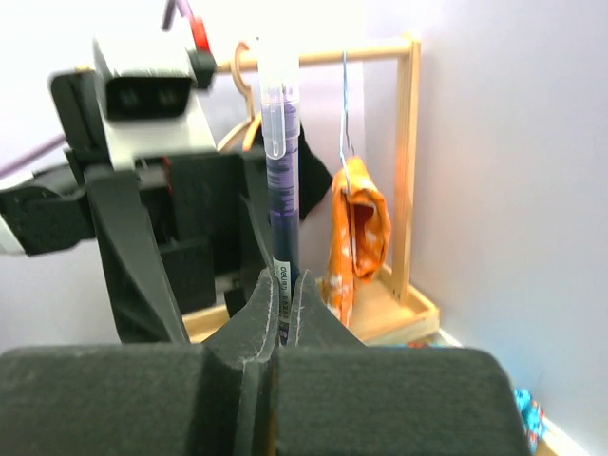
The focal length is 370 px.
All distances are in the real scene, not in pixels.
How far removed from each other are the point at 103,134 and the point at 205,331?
67.1 cm

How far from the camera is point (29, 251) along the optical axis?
0.948ft

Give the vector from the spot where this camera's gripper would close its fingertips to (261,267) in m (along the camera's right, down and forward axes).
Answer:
(-0.019, 0.001, 0.058)

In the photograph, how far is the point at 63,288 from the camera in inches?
29.06

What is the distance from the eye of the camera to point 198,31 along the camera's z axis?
0.19 metres

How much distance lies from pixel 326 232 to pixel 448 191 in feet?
1.04

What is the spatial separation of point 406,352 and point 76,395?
0.096 feet

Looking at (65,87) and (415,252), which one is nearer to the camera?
(65,87)

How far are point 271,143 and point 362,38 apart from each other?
808 mm

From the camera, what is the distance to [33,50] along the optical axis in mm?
610

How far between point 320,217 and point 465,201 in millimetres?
337

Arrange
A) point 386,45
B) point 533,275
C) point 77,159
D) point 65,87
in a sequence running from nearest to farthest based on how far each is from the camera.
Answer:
point 65,87
point 77,159
point 533,275
point 386,45

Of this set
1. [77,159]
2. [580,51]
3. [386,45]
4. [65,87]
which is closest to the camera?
[65,87]

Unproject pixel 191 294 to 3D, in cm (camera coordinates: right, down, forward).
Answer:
(-7.1, 4.0, 23.1)

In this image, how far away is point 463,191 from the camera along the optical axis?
674 millimetres

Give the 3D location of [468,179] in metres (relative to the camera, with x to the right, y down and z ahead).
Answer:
(0.285, -0.090, 0.653)

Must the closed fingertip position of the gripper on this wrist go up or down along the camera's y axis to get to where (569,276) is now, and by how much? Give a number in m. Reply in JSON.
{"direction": "down", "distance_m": 0.047}

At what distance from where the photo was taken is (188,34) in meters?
0.18

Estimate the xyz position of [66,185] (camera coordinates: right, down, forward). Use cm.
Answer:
(-18.1, -3.3, 27.8)

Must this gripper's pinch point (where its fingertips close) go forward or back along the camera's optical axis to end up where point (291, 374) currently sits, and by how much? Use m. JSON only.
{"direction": "back", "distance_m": 0.116}

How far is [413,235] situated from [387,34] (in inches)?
16.67

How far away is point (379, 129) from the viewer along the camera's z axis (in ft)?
2.73

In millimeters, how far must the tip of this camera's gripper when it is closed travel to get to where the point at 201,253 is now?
93

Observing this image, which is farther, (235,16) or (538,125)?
(235,16)

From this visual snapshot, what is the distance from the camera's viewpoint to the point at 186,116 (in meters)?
0.21

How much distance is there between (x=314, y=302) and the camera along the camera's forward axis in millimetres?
108

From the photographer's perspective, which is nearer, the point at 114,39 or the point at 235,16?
the point at 114,39
